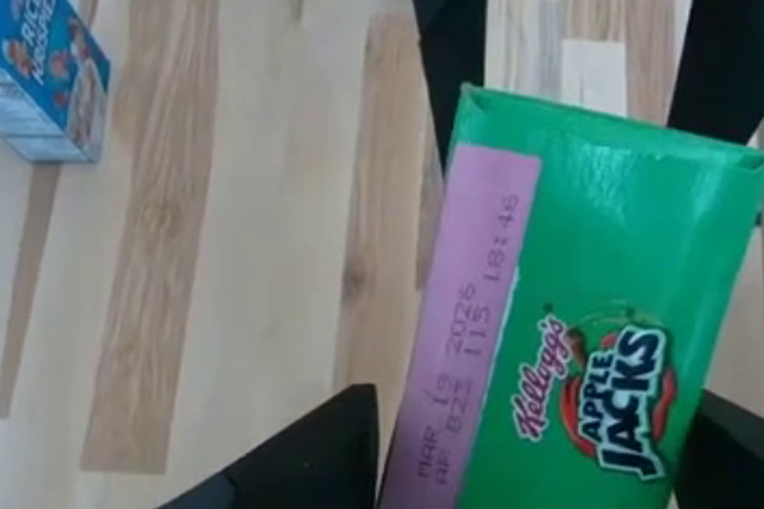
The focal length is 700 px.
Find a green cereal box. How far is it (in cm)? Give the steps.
Location: (598, 203)
Opposite edges: (418, 330), (697, 396)
Size in pixels = √((697 - 418)² + (396 - 330)²) = 287 px
Actual size ≈ 3.8 cm
Distance = focal length · actual size / size in pixels = 700 · 3.8 / 287 = 9.3 cm
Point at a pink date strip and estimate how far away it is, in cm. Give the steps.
Location: (493, 175)
Opposite edges: (416, 337), (492, 355)
Size in pixels = √((492 - 416)² + (355 - 337)²) = 78 px
Actual size ≈ 1.0 cm
Distance = focal length · actual size / size in pixels = 700 · 1.0 / 78 = 9.0 cm
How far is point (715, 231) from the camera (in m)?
0.090
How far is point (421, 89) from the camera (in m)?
0.456
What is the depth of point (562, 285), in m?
0.091
